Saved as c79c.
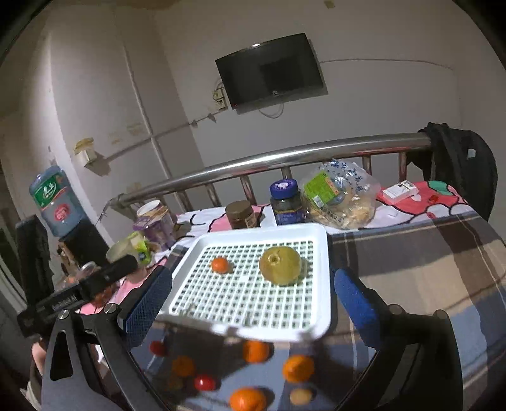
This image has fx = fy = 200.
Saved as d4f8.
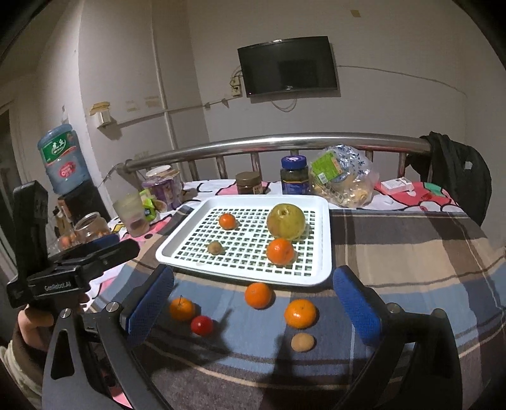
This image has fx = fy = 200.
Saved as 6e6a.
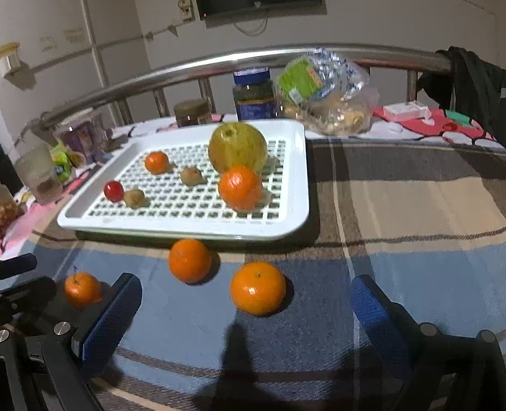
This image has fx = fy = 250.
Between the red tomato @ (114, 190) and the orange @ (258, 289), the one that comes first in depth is the orange.
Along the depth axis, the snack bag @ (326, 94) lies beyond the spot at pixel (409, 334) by 12.2 in.
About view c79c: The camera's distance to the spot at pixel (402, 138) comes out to 17.1 in.
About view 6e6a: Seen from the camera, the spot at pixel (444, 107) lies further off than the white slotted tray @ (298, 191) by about 11.4 in.
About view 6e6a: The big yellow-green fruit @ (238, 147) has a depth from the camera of 10.5 in.
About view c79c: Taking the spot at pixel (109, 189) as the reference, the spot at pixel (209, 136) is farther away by 31.5 in.
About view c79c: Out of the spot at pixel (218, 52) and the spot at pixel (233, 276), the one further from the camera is the spot at pixel (218, 52).
